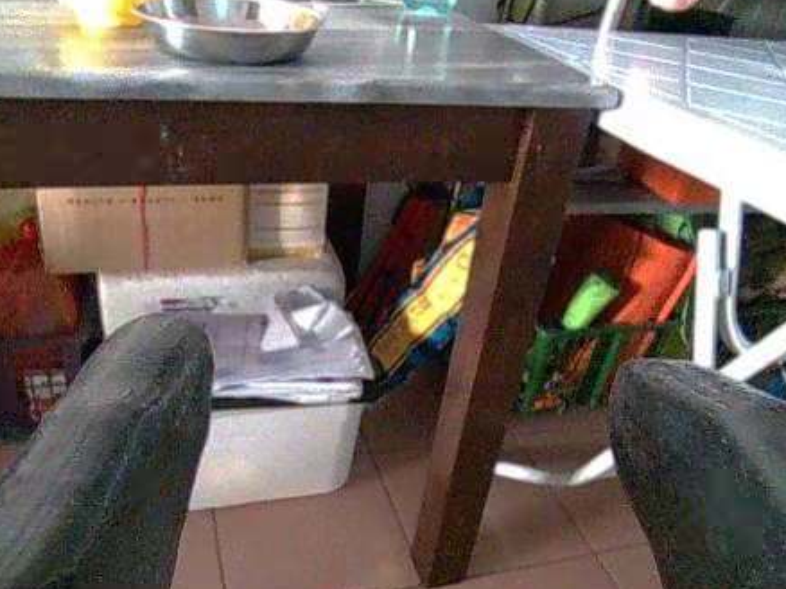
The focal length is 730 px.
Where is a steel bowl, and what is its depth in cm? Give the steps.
Position in the image: (191, 29)
Edges: (152, 23), (315, 34)
Apparent size = √((315 − 152)² + (34 − 23)²) = 163 px
Actual size ≈ 12.6 cm
Distance from the camera = focal length × actual size / apparent size = 730 × 12.6 / 163 = 56.4 cm
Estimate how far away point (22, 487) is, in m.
0.064
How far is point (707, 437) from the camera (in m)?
0.079
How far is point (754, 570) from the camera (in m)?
0.069
